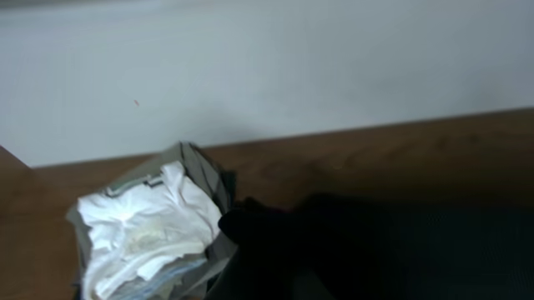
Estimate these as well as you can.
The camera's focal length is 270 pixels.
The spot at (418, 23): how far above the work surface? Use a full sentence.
Measured up from the work surface, the spot at (418, 23) is at 279mm.

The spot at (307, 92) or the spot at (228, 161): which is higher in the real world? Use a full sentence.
The one that's higher is the spot at (307, 92).

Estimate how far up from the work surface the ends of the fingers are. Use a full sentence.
To bring its tips level with the work surface, the hand must descend 446mm.

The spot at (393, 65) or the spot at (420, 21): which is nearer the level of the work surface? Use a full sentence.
The one that's lower is the spot at (393, 65).

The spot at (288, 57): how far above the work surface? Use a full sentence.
Measured up from the work surface, the spot at (288, 57) is at 237mm.

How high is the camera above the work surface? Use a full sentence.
The camera is 541mm above the work surface.

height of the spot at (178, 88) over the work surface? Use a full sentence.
Relative to the work surface, the height of the spot at (178, 88) is 194mm.

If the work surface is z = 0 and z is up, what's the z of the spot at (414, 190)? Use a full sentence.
The spot at (414, 190) is 0mm above the work surface.

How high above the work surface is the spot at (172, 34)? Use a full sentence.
Measured up from the work surface, the spot at (172, 34) is at 309mm.

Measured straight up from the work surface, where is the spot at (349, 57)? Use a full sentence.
Measured up from the work surface, the spot at (349, 57) is at 221mm.

